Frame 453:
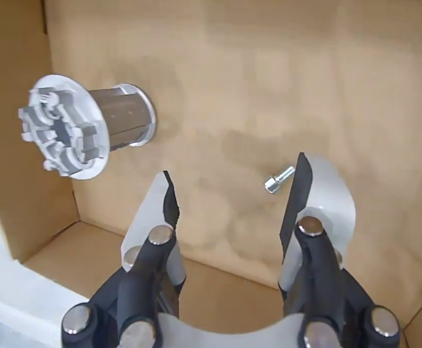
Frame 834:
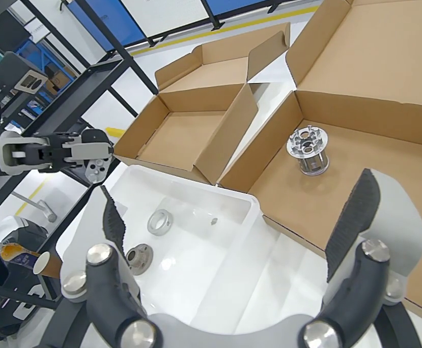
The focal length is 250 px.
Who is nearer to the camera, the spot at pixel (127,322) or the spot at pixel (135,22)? The spot at pixel (127,322).
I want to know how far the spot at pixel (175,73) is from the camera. Roughly 706 millimetres.
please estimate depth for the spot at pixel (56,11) Roughly 3012 millimetres.
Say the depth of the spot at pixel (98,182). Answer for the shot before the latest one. Roughly 235 millimetres.
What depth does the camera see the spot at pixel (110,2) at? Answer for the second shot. Roughly 2919 millimetres.
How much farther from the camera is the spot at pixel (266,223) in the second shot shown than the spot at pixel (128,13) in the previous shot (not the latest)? 160 millimetres.
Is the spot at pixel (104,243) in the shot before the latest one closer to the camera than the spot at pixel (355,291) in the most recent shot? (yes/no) No.
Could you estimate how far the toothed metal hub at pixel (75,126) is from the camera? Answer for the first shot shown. Roughly 126 millimetres.
